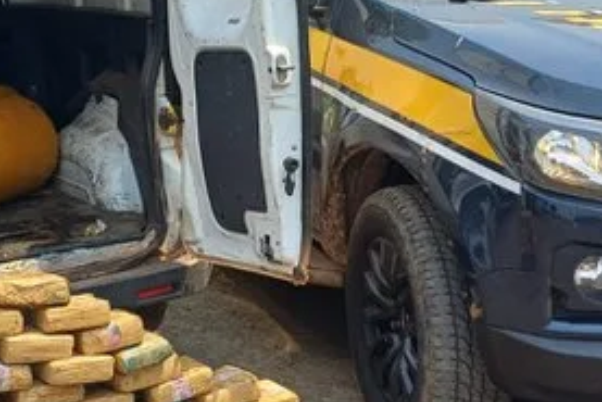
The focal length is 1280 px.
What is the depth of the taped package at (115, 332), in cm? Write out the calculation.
Edges: (76, 348), (143, 320)
True size ~ 20.8 cm
Size in pixels = sqrt((143 - 76)**2 + (348 - 320)**2) = 73 px
Depth = focal length * true size / size in pixels = 1280 * 20.8 / 73 = 364.7 cm
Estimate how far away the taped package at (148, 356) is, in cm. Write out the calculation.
Edges: (117, 372), (167, 339)
True size ~ 17.2 cm
Size in pixels = sqrt((167 - 117)**2 + (372 - 339)**2) = 60 px
Depth = focal length * true size / size in pixels = 1280 * 17.2 / 60 = 366.9 cm
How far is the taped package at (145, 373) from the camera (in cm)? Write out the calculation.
Edges: (112, 387), (179, 363)
True size ~ 20.6 cm
Size in pixels = sqrt((179 - 112)**2 + (387 - 363)**2) = 71 px
Depth = focal length * true size / size in pixels = 1280 * 20.6 / 71 = 371.4 cm
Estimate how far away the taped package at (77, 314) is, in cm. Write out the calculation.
Edges: (33, 323), (111, 307)
True size ~ 22.4 cm
Size in pixels = sqrt((111 - 33)**2 + (323 - 307)**2) = 80 px
Depth = focal length * true size / size in pixels = 1280 * 22.4 / 80 = 358.4 cm
